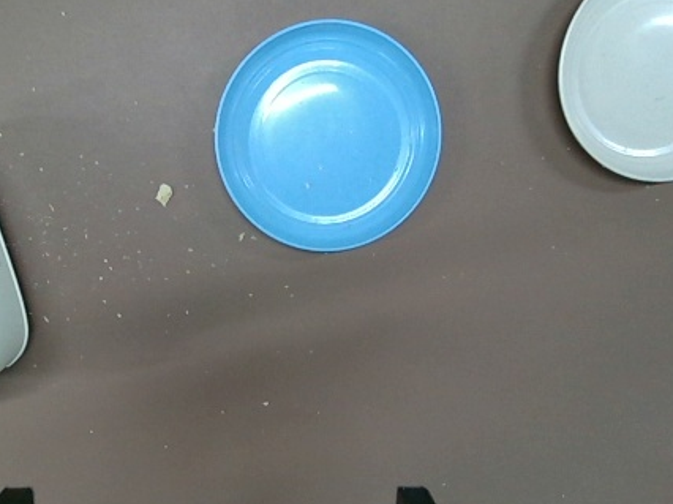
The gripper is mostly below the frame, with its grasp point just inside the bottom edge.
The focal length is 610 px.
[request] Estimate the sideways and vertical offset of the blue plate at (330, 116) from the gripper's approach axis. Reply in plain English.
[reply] Move 7.6 cm to the right and 16.4 cm up.
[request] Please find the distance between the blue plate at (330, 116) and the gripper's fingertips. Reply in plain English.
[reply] The gap is 43.6 cm.
